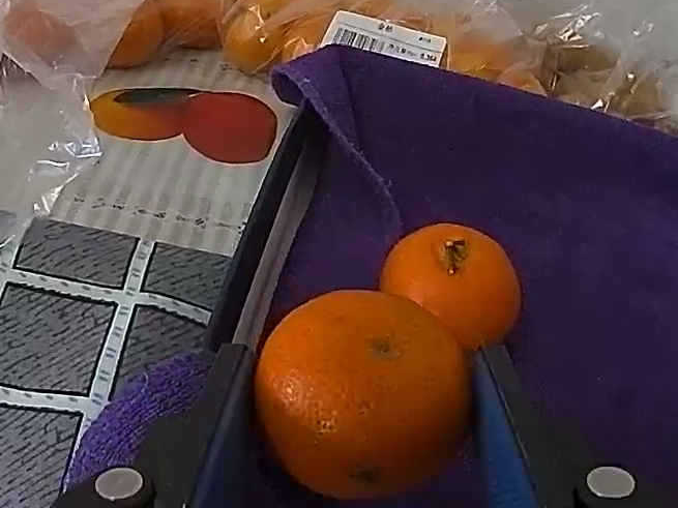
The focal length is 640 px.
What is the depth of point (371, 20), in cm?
29.9
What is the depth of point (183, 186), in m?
0.236
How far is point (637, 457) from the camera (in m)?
0.169
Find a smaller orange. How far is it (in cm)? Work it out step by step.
Position in the image: (451, 281)
Edge pixels: (399, 238), (517, 321)
Size in the image = sqrt((517 - 399)^2 + (321 - 238)^2) = 144 px
Actual size: about 4.1 cm
Distance from the camera = focal length * actual size / size in the image = 640 * 4.1 / 144 = 18.2 cm
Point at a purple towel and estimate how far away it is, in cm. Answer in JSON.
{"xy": [664, 268], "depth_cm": 24.3}
